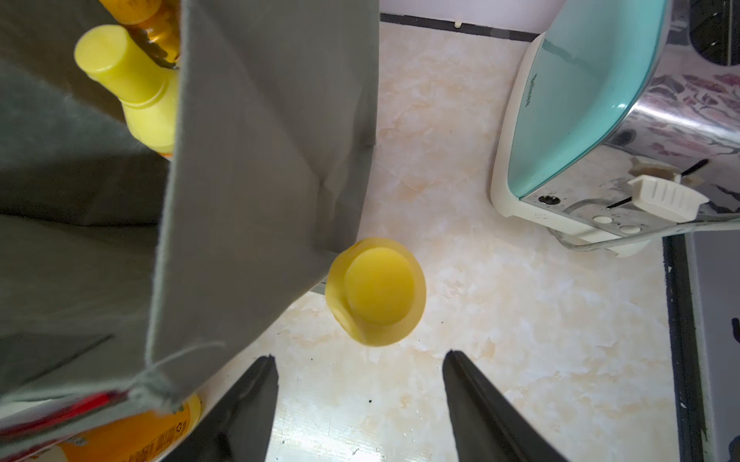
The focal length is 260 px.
<question>How distant is the yellow pump bottle at x=109, y=56 from the gripper fingertips in meters? Round it.</question>
<answer>0.19m</answer>
